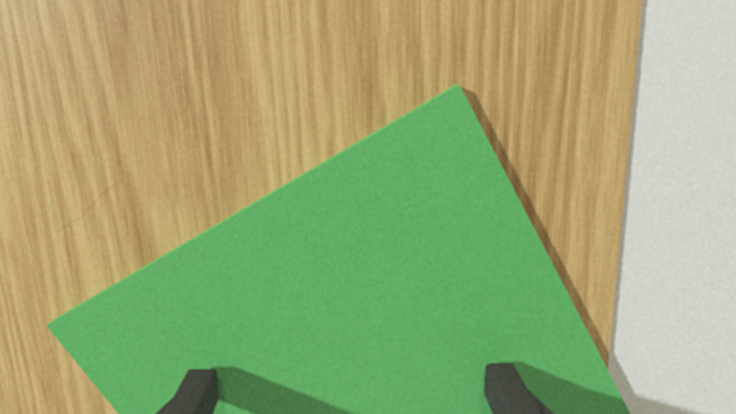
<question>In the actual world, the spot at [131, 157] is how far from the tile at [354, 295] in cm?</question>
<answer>5.3 centimeters</answer>
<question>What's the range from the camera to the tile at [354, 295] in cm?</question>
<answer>10.9 centimeters</answer>
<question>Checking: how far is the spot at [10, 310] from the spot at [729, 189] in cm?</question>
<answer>15.4 centimeters</answer>
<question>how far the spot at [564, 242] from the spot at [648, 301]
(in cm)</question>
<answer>2.6 centimeters</answer>
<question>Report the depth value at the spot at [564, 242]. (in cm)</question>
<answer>11.1 centimeters</answer>
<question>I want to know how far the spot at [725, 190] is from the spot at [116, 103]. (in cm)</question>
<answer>12.5 centimeters</answer>
